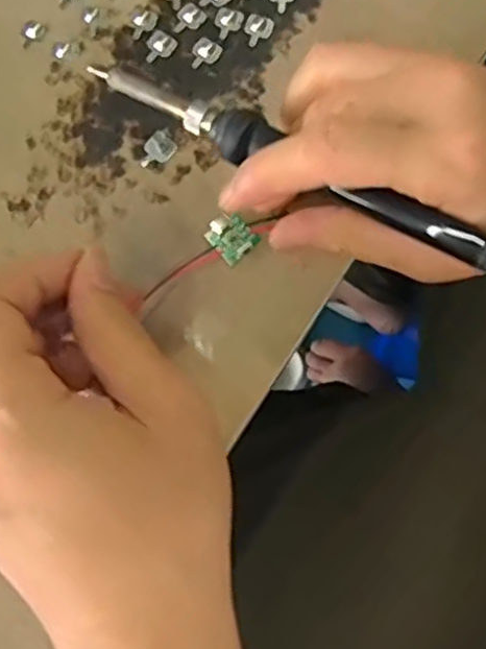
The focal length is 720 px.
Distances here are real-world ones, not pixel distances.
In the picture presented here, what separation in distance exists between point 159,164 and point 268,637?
257 mm

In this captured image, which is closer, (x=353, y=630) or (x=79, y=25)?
(x=79, y=25)

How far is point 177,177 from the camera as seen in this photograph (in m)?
0.323

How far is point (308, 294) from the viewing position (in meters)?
0.313

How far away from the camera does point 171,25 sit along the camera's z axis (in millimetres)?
331

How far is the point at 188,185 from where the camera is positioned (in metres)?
0.322

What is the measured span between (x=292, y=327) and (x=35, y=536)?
0.135m

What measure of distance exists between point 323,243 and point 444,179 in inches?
2.77

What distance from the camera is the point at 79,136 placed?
1.079 feet

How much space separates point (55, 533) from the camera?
0.216m

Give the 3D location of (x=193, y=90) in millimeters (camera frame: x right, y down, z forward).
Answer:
(-23, -108, 325)

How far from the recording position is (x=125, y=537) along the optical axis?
8.60 inches

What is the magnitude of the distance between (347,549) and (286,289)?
0.586ft

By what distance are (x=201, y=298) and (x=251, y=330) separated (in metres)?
0.025

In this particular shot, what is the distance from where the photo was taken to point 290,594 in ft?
1.370

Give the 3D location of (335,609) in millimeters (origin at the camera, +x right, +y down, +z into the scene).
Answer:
(51, 150, 412)

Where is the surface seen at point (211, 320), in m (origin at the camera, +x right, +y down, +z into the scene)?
(-0.013, -0.003, 0.314)

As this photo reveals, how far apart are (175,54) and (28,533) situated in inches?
8.49

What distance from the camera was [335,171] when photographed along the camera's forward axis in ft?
0.787
